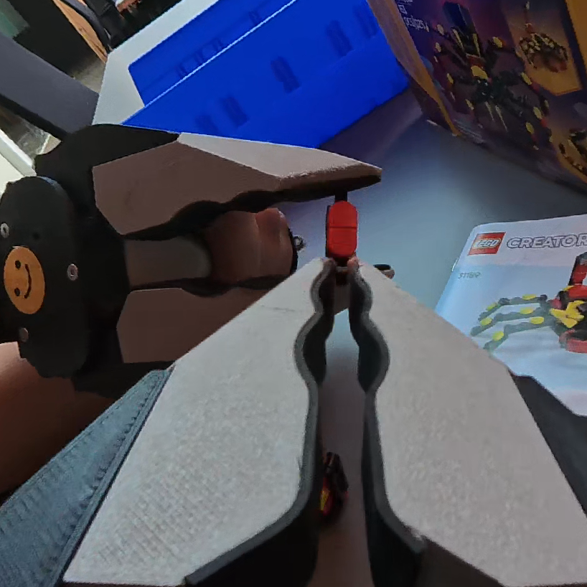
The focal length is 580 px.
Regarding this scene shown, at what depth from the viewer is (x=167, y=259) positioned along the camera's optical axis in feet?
0.72

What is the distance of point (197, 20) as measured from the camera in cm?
59.1

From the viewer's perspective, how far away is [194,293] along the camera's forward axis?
0.18m

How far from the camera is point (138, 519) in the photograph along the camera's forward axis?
0.07 m

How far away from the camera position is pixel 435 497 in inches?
2.83

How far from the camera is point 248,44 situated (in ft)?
1.38

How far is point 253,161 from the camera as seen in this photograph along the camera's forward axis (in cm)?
16.7

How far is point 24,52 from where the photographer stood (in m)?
1.38

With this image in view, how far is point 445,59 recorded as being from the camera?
1.005ft

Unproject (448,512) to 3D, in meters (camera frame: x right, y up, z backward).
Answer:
(0.020, -0.028, -0.070)

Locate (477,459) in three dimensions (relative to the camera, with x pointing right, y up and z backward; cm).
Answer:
(2.6, -2.3, -7.7)
